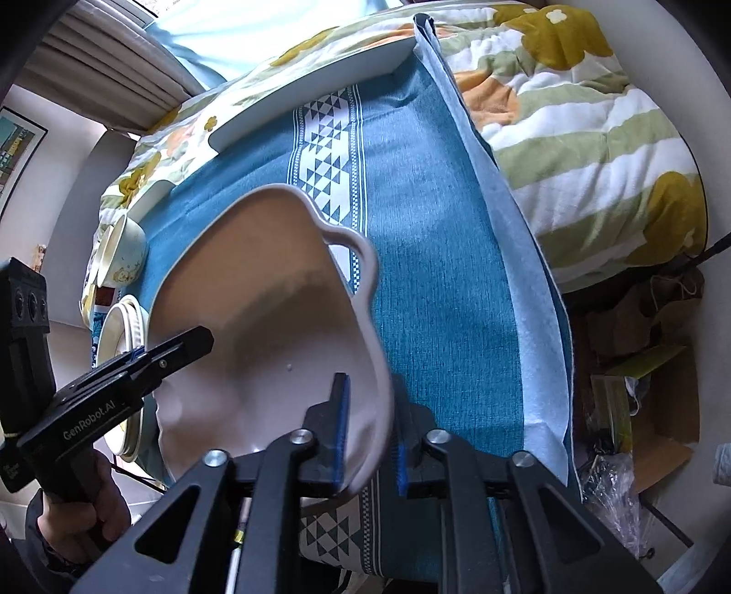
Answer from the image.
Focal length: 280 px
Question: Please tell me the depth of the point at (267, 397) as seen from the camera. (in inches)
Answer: The point at (267, 397) sits about 6.1in away.

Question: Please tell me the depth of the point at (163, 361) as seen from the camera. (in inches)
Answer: The point at (163, 361) sits about 4.4in away.

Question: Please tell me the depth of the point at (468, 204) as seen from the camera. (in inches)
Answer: The point at (468, 204) sits about 5.4in away.

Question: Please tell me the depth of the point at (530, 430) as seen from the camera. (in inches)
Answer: The point at (530, 430) sits about 4.1in away.

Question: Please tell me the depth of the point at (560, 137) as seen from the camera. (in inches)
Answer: The point at (560, 137) sits about 11.1in away.

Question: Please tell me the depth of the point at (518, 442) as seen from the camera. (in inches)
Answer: The point at (518, 442) sits about 4.2in away.

